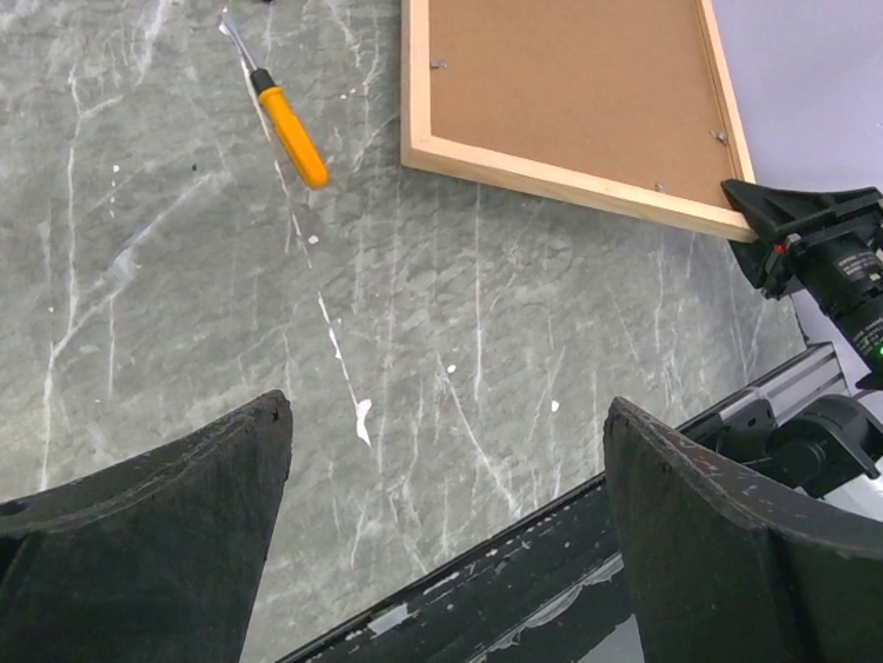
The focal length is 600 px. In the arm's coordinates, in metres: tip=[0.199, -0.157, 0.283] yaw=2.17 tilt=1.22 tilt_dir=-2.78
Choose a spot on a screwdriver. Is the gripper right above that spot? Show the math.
Screwdriver: pixel (289, 127)
Going straight down, the gripper lands at: (225, 454)
Offset right in the image ~ 0.012 m
Offset up in the image ~ 0.224 m
Image right, in the arm's axes = (cos(yaw), sin(yaw)) = (cos(2.17), sin(2.17)) = (-0.564, 0.826)
Image up, in the arm's axes = (-sin(yaw), cos(yaw)) = (-0.826, -0.564)
Move = offset right * image right + offset up * image up = 0.012 * (-0.564, 0.826) + 0.224 * (-0.826, -0.564) = (-0.192, -0.116) m
Goal = tip + move = (0.199, -0.157) + (-0.192, -0.116) = (0.007, -0.273) m
Distance to move = sqrt((-0.192)**2 + (-0.116)**2) = 0.224 m
Lined up (within 0.02 m)? 0.224 >= 0.02, so no
